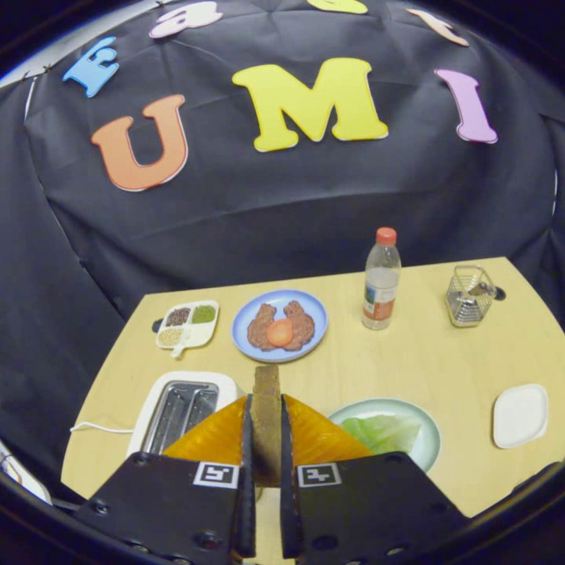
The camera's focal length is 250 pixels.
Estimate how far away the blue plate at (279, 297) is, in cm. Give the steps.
Physical size ≈ 20.3 cm
Edges: (232, 326), (326, 326)
Size in the image = 326 - 232 = 94 px
Depth = focal length * physical size / size in the image = 250 * 20.3 / 94 = 54.0 cm
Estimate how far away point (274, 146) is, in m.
0.56
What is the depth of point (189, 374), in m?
0.29
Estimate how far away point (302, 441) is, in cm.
8.9
